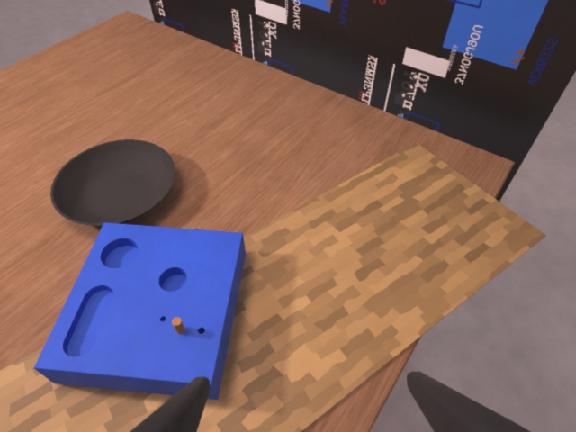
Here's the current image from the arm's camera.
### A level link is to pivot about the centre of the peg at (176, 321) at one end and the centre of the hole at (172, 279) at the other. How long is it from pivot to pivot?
0.055 m

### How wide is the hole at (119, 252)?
0.037 m

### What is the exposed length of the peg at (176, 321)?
0.018 m

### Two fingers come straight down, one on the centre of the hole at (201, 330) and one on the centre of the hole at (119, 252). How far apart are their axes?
0.127 m

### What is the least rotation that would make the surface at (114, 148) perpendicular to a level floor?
40°

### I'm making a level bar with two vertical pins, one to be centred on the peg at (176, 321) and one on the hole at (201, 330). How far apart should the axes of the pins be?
0.018 m

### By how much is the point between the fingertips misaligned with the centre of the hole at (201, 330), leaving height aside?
0.135 m

